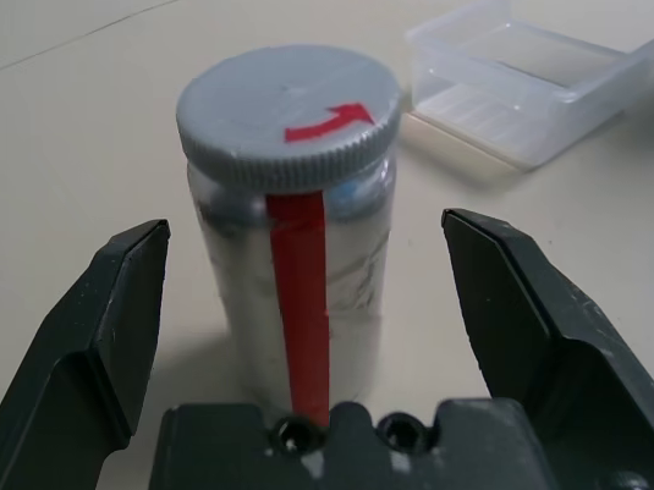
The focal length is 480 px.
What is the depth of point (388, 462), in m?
0.057
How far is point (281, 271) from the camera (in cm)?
11.0
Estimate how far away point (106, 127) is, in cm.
31.5
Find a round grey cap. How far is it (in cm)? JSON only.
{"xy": [292, 119], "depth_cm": 9.7}
